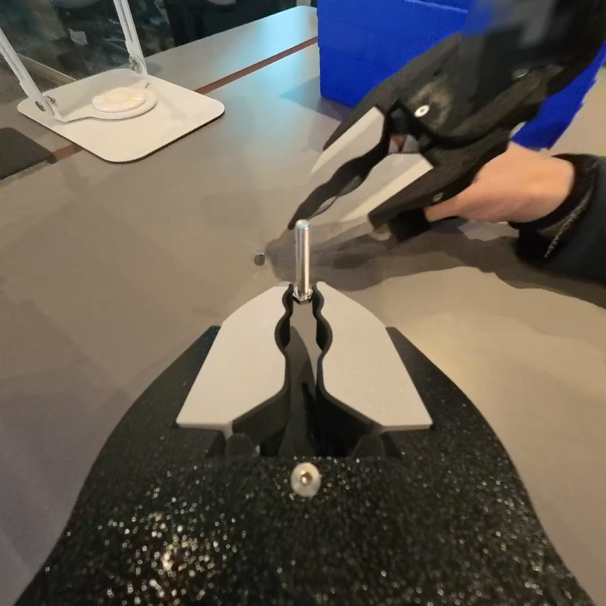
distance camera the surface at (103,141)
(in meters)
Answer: Approx. 0.283 meters
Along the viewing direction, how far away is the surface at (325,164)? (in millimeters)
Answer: Approx. 175 millimeters
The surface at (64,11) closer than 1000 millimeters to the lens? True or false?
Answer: False
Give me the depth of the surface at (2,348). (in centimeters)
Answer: Approx. 16.3 centimeters
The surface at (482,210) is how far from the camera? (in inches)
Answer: Approx. 6.9 inches
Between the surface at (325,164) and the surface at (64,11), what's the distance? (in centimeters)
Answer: Approx. 333.9 centimeters
